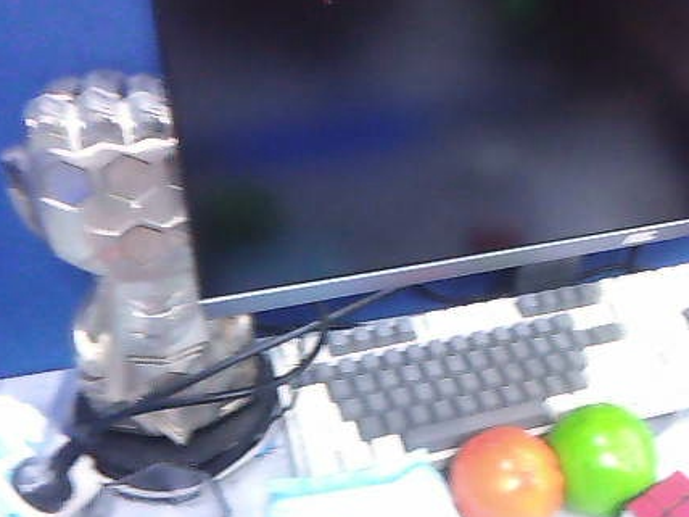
Q1. If arms enter from the left and right edges of the photo and the nearer arm always does the grasp, should the right arm take the keyboard at column 654, row 342?
A: no
B: yes
A1. B

Q2. Would the horizontal pixel coordinate of the centre be larger than that of the keyboard at column 654, row 342?
A: yes
B: no
A2. B

